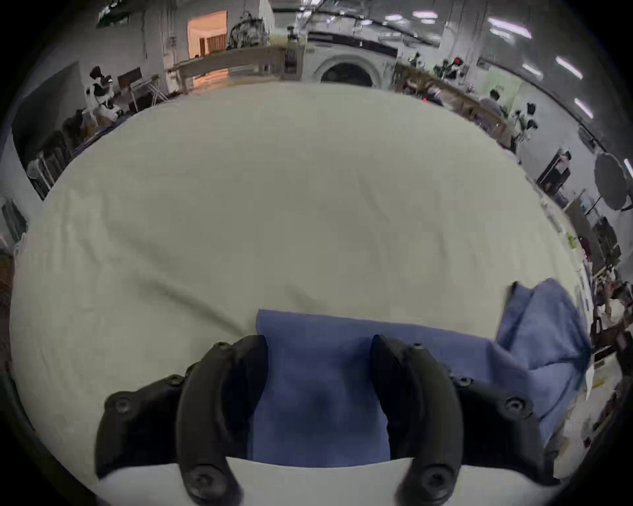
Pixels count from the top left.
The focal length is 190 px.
The distance from the camera to the point at [301, 124] comes out to 0.247 m.
The actual distance between the point at [307, 131] and the point at [254, 136] is close to 0.074 m.
Between the point at [254, 136] and the point at [376, 128], the one that lies farther from the camera is the point at [376, 128].
The depth of the point at [390, 114] exceeds that of the point at [358, 129] by 0.082 m.
As far as I can tell, the point at [276, 109] is 0.282 m from the camera.
The z-distance from the camera to the point at [307, 131] is 0.232 m.
